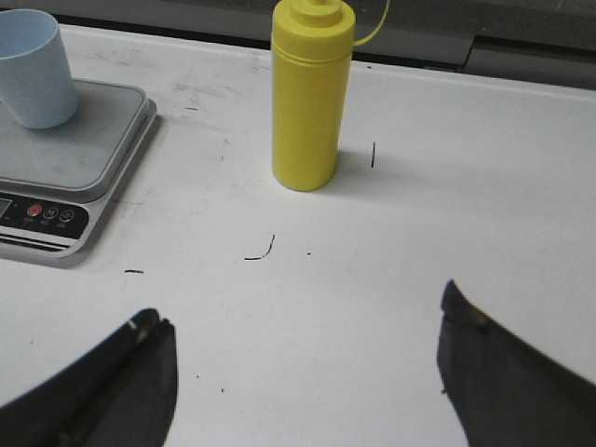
If the gripper sweeps from the far right of the camera view to the far left, does it pass the cup before or after passing its current position?
A: before
B: after

B

Which direction word would guide someone correctly about where the bottle at [313, 30] is relative to the cup, left or right?
A: left
B: right

B

